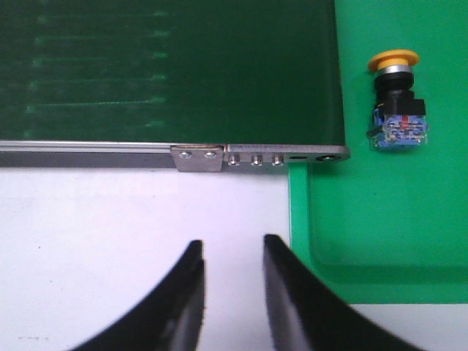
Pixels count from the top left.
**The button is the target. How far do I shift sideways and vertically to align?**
right by 12.2 cm; up by 1.9 cm

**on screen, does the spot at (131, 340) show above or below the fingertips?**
below

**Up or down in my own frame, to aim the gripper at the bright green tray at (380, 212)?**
down

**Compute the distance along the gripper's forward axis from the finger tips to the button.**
18.4 cm

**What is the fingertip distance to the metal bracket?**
12.1 cm

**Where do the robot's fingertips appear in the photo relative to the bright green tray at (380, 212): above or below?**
below

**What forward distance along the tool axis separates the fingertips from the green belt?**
14.0 cm

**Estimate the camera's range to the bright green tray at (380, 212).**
29.0 cm

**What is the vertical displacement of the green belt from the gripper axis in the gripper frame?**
up by 4.8 cm

